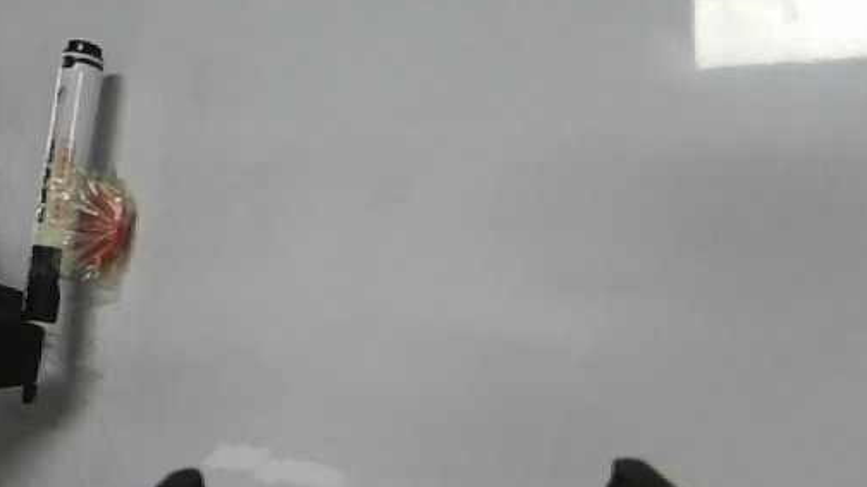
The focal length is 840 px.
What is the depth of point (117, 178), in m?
0.339
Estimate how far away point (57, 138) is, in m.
0.325
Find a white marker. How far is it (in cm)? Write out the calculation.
Pixel: (83, 59)
Endpoints: (44, 320), (85, 42)
Apparent size = √((85 - 44)² + (320 - 42)²) = 281 px
Real size ≈ 10.8 cm
Distance from the camera = focal length · real size / apparent size = 840 · 10.8 / 281 = 32.3 cm
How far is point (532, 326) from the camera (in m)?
0.256
